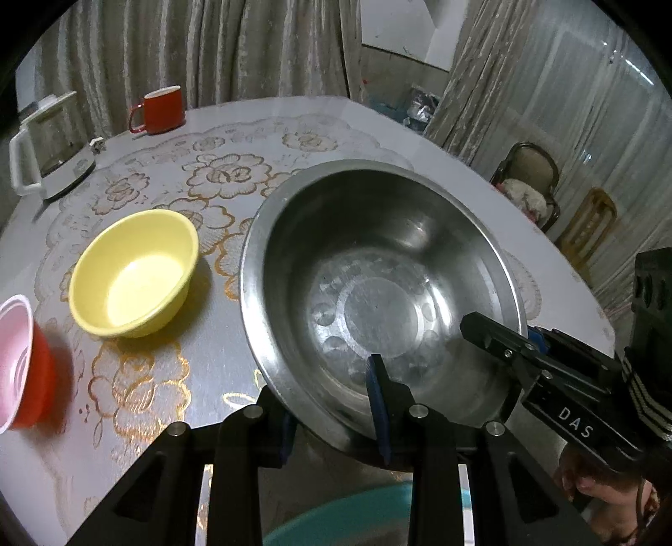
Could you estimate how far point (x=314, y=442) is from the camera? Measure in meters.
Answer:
0.142 metres
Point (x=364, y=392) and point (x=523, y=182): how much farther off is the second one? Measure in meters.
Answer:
1.306 metres
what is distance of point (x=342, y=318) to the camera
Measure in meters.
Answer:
0.163 metres
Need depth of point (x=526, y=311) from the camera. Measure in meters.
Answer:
0.244 metres
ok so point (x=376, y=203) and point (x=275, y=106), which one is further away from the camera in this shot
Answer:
point (x=275, y=106)
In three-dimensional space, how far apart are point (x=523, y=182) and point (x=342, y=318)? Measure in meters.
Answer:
2.123 metres
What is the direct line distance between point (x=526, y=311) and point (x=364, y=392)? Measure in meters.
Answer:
0.235 metres
